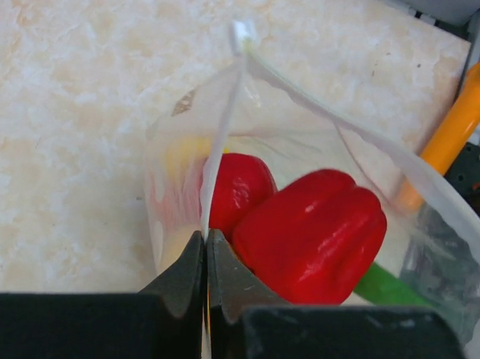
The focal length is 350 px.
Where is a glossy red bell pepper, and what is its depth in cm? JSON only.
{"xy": [308, 237], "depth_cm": 19.7}
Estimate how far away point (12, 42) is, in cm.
40.4
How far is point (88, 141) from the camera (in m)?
0.389
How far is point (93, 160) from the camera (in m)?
0.385
